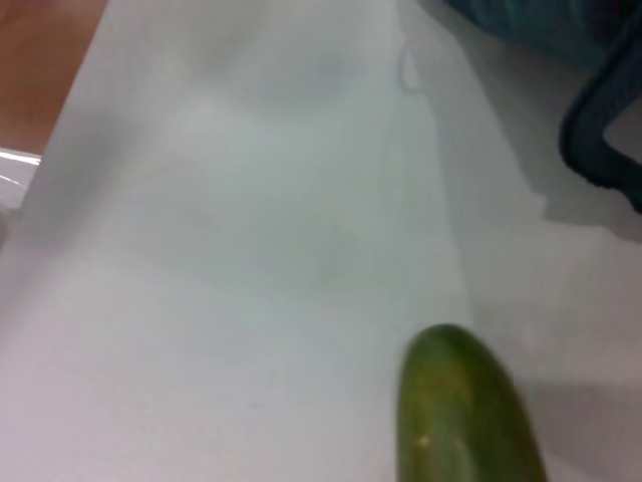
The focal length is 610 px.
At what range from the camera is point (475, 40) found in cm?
23.1

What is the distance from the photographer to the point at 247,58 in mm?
223

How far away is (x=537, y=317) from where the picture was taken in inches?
7.79

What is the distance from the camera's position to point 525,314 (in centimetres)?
19.8

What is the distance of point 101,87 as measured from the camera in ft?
0.706

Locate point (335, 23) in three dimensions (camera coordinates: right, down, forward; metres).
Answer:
(0.003, -0.083, 0.230)

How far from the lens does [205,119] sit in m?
0.214

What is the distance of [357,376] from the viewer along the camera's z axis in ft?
0.616

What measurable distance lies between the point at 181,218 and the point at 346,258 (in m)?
0.056

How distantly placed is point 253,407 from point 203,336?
0.027m

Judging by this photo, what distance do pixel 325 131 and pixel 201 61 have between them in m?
0.052

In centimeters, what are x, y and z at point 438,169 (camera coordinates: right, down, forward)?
(3.9, -2.6, 21.3)

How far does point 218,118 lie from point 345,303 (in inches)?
3.13

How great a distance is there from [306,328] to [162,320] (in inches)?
1.77

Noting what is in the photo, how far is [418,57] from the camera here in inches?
8.95

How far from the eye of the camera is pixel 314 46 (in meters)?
0.226

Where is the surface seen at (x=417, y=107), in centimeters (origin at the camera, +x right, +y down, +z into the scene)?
(3.3, -4.9, 22.0)
